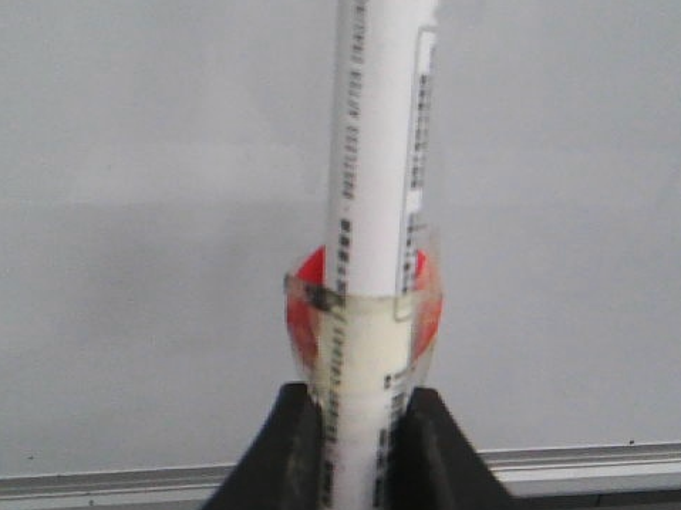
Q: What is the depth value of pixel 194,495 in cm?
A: 22.7
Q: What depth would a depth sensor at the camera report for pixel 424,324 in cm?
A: 11.9
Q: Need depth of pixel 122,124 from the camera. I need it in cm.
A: 15.8
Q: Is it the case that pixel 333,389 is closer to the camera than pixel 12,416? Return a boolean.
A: true
